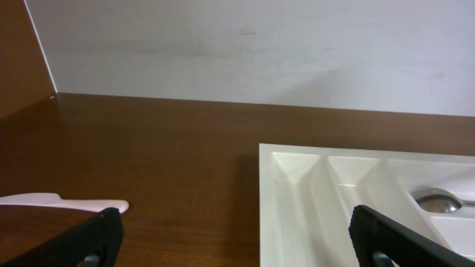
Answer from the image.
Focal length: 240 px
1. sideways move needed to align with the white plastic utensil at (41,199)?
left 26.4 cm
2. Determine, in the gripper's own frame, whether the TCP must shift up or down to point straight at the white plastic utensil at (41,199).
down
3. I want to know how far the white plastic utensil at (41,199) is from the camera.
32.0 cm
